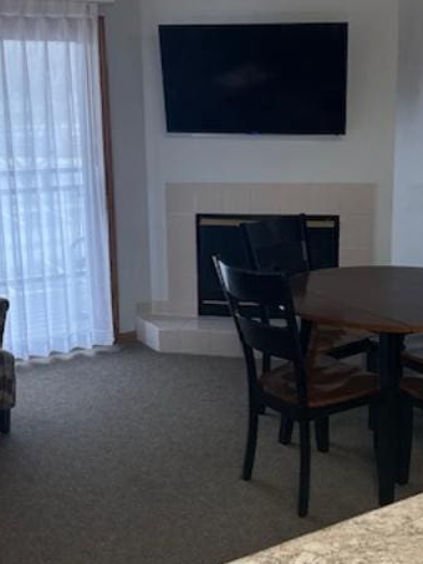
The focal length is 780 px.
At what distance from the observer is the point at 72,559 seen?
2.80m

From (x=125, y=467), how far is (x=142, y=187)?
2157mm

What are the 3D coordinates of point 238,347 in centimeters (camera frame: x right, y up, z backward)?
(16, -40, -480)

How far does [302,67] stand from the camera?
4.46m

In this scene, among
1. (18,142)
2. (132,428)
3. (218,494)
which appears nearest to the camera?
(218,494)

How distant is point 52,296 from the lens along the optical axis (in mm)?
4817

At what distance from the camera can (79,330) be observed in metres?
4.96

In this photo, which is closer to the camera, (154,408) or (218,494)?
(218,494)

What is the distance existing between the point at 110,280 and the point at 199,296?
0.58 meters

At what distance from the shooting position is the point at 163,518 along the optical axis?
3025 mm

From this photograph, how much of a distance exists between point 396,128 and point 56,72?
6.59ft

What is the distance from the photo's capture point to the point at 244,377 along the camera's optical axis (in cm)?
442

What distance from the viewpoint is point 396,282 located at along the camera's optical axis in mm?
3411

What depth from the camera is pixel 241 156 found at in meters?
4.81

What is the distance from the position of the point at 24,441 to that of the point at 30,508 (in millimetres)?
637

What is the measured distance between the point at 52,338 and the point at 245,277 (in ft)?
7.59

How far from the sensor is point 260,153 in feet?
15.7

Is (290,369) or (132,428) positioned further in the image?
(132,428)

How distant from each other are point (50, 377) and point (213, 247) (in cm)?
128

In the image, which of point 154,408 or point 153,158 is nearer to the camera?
point 154,408

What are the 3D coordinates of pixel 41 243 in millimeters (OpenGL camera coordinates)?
(-1015, 234, -4728)

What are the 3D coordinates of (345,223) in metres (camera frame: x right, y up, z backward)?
(0.81, 0.36, -4.73)

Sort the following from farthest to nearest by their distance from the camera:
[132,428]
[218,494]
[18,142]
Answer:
[18,142], [132,428], [218,494]
